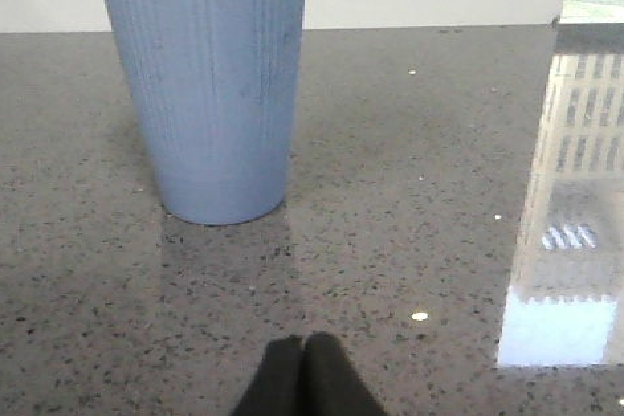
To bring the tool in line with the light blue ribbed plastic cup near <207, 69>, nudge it left.
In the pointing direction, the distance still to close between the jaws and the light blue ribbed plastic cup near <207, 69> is 136 millimeters.
